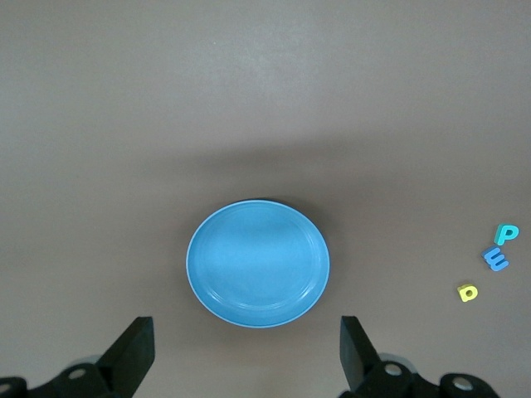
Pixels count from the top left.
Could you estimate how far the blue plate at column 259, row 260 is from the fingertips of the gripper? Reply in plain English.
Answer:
The blue plate is located 0.298 m from the end effector's fingertips.
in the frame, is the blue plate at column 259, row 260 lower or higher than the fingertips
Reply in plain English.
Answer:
The blue plate at column 259, row 260 is higher in the frame.
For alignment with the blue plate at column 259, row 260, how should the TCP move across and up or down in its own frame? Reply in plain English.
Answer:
Aligning the claw with the blue plate at column 259, row 260 in the gripper's frame takes 0.003 m left and 0.047 m down.
